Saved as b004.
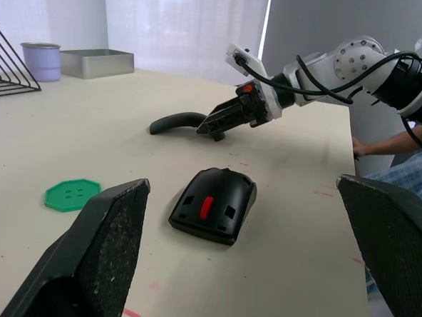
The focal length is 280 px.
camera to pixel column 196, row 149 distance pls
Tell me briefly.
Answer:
Around 0.385 metres.
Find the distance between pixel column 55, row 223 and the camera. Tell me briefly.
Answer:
Estimated at 0.223 metres.
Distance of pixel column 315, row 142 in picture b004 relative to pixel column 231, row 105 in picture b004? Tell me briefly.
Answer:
Best guess: 0.160 metres.
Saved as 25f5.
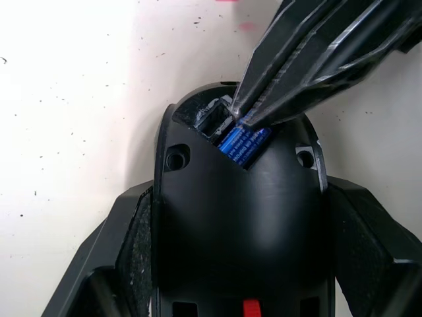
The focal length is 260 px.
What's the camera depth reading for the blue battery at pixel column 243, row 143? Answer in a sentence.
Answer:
The camera is 0.081 metres from the blue battery at pixel column 243, row 143.
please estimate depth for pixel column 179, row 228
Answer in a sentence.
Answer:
It's 0.077 metres away.
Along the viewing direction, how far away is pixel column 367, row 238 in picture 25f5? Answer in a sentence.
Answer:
I'd estimate 0.062 metres.
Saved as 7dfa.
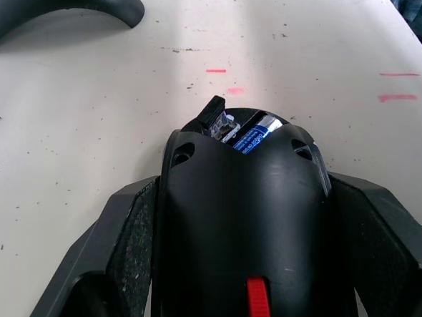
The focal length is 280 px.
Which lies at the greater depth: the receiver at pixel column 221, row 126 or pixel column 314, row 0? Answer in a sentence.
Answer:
I think pixel column 314, row 0.
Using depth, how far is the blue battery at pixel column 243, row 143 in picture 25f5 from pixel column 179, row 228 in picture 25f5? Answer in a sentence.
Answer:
It's about 0.032 metres.
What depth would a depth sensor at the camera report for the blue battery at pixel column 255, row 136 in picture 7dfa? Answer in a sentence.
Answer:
I'd say 0.098 metres.
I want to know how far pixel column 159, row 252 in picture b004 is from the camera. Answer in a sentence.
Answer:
Pixel column 159, row 252 in picture b004 sits about 0.207 metres away.
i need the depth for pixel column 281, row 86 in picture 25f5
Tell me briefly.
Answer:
Somewhere near 0.074 metres.
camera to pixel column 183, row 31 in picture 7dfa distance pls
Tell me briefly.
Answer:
Around 0.193 metres.
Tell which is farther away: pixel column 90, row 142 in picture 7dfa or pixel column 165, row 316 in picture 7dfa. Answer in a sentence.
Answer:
I think pixel column 90, row 142 in picture 7dfa.
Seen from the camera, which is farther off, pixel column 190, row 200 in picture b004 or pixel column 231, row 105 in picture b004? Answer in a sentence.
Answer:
The farther one is pixel column 231, row 105 in picture b004.
